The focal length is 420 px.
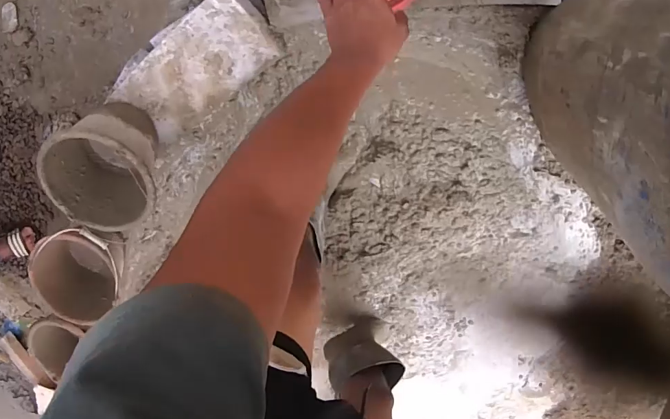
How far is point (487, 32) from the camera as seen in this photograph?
838mm

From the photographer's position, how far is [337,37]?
437mm

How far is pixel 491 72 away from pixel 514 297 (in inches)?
29.31

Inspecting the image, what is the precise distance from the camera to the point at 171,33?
796mm

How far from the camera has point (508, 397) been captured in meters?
1.544

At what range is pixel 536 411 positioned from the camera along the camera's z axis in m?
1.592

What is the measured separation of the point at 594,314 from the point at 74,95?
1.849 meters

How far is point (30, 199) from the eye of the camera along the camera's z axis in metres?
1.202

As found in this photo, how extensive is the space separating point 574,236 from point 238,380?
124.6 centimetres

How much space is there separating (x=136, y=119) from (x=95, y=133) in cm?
16.2

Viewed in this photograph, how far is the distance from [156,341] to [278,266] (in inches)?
4.09

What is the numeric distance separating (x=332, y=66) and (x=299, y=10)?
0.494 metres

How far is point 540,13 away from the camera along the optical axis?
0.748 metres

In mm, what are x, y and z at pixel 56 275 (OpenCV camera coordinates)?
(-814, 168, 1035)

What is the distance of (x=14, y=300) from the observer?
55.10 inches

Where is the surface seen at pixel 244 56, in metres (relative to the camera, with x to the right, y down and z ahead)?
(-0.186, -0.323, 0.833)

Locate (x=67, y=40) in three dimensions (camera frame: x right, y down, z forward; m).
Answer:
(-0.741, -0.503, 0.951)

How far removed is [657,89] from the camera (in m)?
0.373
